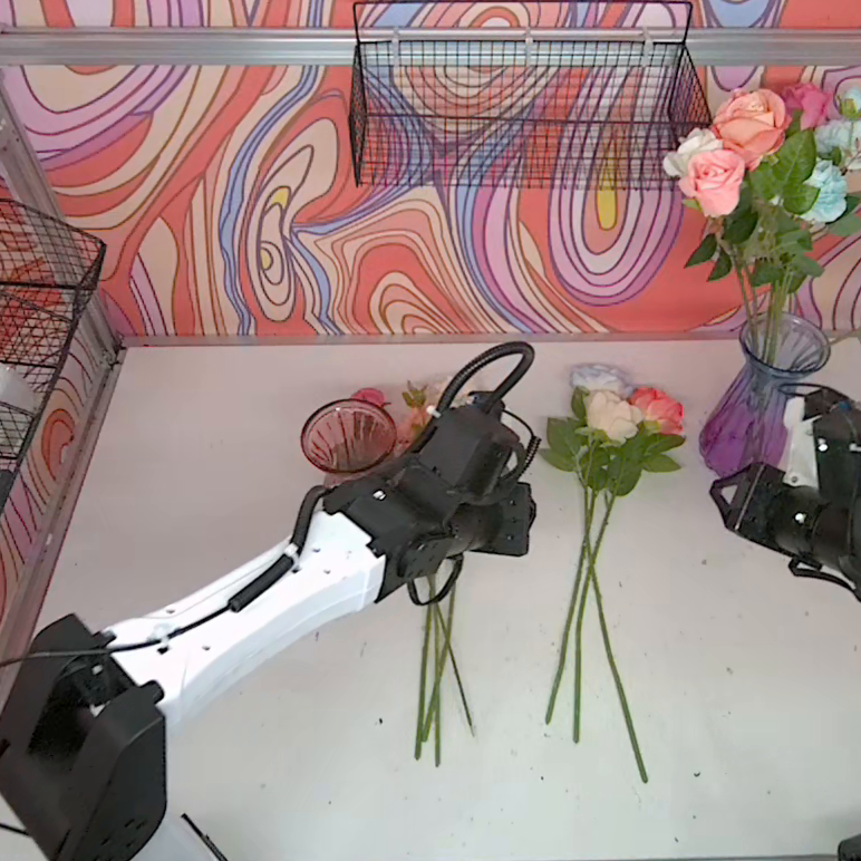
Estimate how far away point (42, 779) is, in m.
0.45
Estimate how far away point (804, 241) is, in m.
0.85
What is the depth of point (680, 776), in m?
0.84
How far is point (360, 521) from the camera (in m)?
0.57
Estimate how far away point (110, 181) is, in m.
1.06
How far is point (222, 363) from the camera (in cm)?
126.4
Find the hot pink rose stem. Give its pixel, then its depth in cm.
(811, 105), 88.1 cm
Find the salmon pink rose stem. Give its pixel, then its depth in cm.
(751, 123), 77.9 cm
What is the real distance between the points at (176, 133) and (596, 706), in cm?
84.5
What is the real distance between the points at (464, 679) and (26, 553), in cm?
58.9
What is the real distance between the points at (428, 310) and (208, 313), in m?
0.33
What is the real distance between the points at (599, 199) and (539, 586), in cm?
52.4
